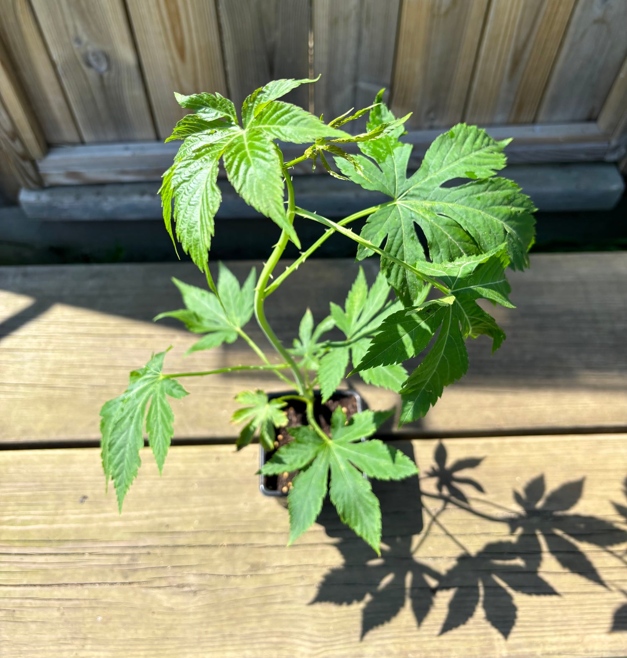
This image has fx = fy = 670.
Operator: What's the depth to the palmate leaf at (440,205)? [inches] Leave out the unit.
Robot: 16.9
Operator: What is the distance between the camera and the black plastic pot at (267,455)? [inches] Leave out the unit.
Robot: 21.8
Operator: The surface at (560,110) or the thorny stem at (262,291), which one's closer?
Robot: thorny stem at (262,291)
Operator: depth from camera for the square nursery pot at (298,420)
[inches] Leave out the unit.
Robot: 22.9
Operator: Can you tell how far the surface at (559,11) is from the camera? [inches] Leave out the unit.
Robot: 28.6
